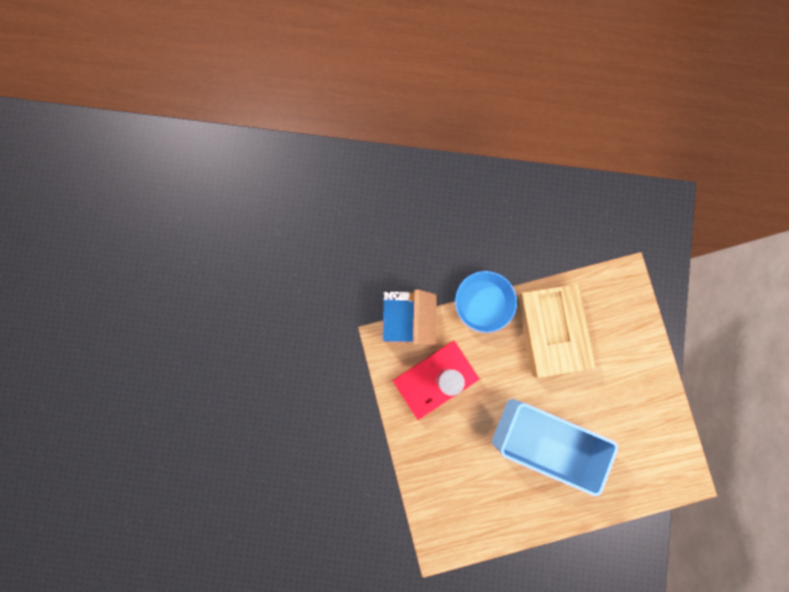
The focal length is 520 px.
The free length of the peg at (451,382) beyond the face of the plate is 6 cm.
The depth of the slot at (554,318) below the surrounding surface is 1 cm.
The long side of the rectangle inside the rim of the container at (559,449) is 14 cm.
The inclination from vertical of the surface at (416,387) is 90 degrees.
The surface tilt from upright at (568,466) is 89 degrees.
